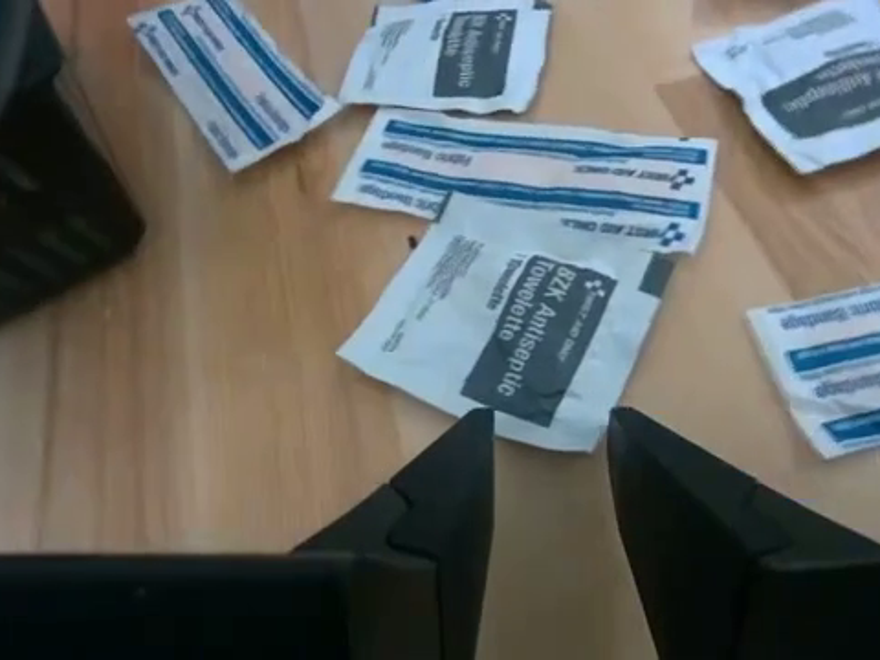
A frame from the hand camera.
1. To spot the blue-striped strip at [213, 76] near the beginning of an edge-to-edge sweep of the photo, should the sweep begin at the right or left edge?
left
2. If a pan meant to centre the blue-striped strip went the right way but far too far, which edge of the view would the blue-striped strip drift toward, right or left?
right
